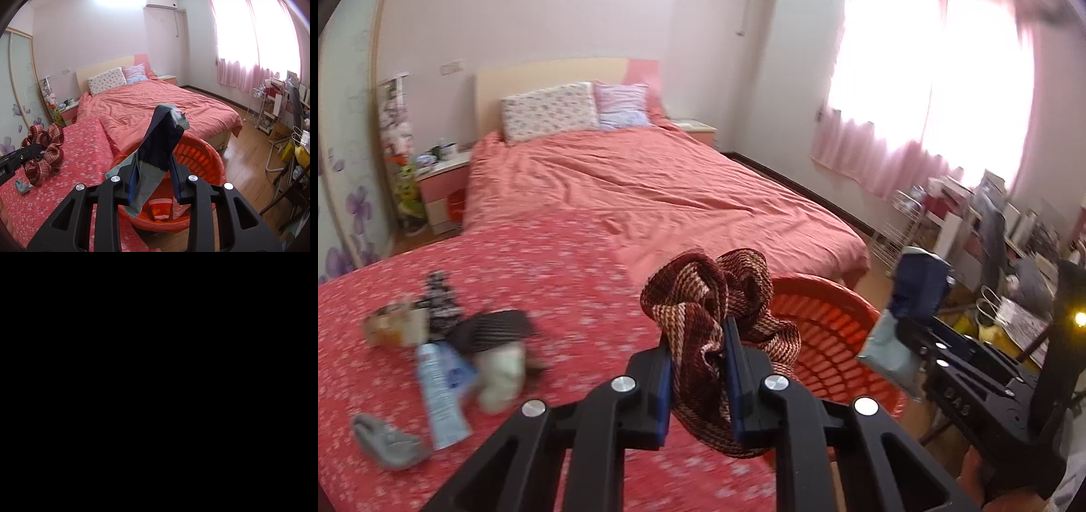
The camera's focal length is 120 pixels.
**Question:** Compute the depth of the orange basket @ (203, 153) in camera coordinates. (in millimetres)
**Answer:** ~295 millimetres.

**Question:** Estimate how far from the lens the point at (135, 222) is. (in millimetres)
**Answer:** ~155 millimetres.

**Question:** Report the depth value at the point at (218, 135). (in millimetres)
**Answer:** ~911 millimetres.

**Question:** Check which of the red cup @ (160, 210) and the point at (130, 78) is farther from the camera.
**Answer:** The point at (130, 78).

